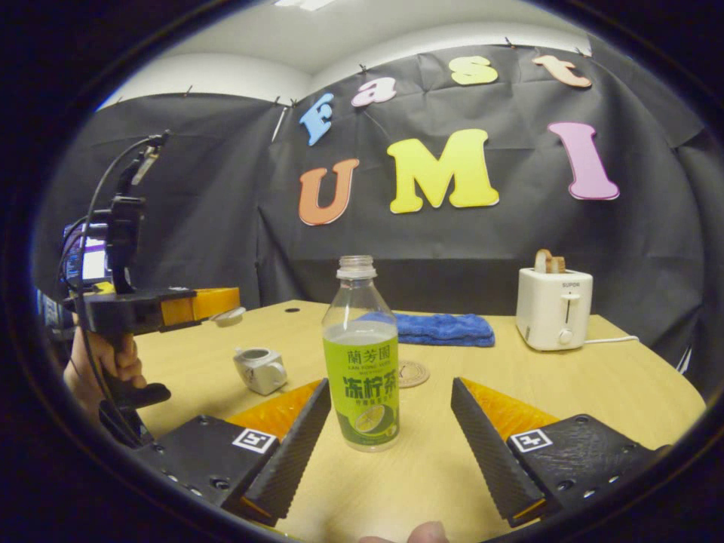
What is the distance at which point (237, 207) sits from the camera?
1.275m

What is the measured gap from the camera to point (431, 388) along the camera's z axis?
31.7 cm

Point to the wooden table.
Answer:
(609, 391)

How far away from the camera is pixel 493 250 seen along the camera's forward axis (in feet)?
2.016

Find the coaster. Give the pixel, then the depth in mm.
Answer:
(414, 373), 366 mm

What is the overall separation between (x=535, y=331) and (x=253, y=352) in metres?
0.506

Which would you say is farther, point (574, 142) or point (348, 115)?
point (348, 115)

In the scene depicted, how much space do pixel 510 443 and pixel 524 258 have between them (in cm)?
65.0

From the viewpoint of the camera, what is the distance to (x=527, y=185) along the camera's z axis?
54.1cm

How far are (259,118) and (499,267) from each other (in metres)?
1.855

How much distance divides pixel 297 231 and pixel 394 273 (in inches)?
23.13

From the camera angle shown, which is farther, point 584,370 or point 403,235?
point 403,235

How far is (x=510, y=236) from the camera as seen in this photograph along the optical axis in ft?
1.918

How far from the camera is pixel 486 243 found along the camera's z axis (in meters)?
0.627

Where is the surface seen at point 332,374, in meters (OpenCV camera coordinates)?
(-0.027, 0.095, 0.182)

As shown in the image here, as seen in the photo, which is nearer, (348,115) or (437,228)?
(437,228)

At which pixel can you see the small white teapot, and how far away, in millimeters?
(261, 370), 295 millimeters

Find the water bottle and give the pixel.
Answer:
(360,354)

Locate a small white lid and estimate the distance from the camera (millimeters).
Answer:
[230, 317], 270 millimeters

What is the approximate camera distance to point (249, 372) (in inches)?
11.53

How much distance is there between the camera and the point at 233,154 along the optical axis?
1220 millimetres

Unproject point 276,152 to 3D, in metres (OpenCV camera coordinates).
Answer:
(-0.589, -0.881, 1.356)
